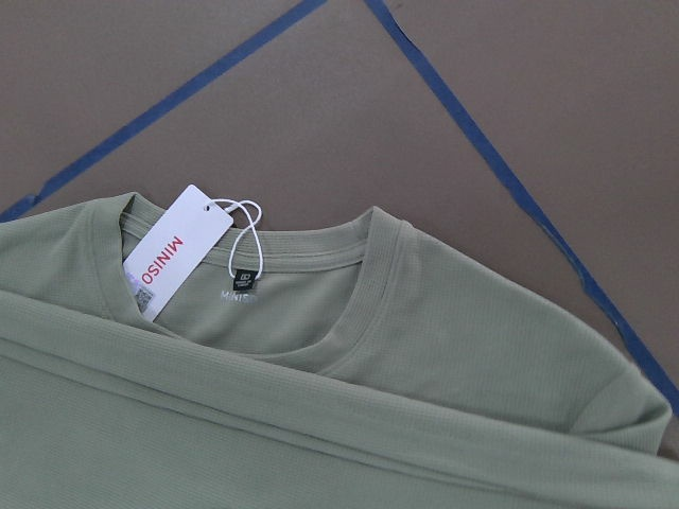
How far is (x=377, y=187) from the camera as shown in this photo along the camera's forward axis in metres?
0.314

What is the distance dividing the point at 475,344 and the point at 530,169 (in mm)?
114

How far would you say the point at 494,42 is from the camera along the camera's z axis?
31.8 centimetres

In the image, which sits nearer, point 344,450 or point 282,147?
point 344,450

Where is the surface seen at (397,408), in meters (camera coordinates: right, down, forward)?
(0.034, 0.094, 0.296)

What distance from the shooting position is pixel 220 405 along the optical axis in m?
0.304

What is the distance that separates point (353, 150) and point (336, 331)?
11.7 cm

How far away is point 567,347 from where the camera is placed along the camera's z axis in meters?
0.292

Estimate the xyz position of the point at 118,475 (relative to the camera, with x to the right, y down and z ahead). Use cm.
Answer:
(-13.9, 13.9, 30.6)

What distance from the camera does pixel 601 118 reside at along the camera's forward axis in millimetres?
307

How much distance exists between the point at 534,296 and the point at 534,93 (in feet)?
0.422

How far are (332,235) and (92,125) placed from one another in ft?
0.593

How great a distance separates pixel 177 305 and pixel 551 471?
24.4cm

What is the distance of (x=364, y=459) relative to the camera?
0.294m

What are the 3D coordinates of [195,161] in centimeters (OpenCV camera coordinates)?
(-9.6, -6.0, 32.4)

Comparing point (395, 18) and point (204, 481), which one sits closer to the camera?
point (204, 481)

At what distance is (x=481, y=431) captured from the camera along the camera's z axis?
0.288m

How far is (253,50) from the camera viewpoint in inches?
13.04

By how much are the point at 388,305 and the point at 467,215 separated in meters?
0.075

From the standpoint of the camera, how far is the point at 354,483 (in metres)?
0.293

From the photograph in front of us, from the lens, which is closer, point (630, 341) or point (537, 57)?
point (630, 341)
